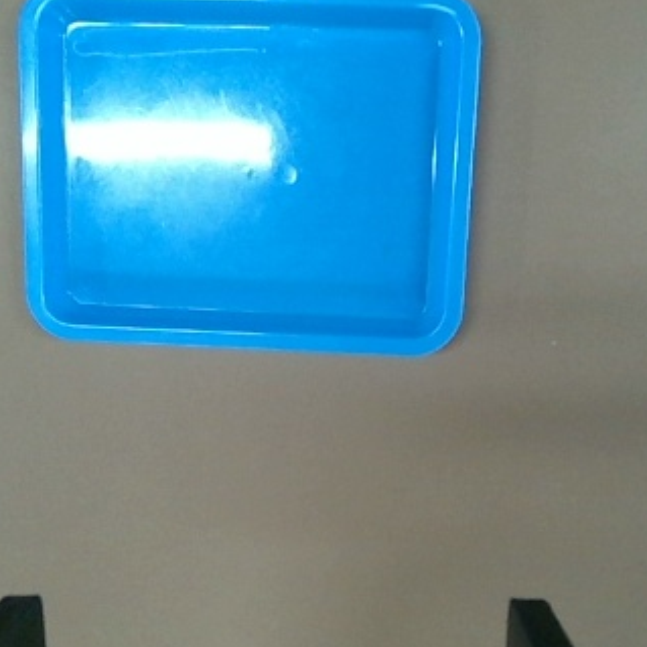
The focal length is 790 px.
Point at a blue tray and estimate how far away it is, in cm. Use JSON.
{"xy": [248, 159], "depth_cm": 60.1}
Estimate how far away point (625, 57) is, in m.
0.58
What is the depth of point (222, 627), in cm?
67.4
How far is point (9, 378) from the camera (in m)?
0.64
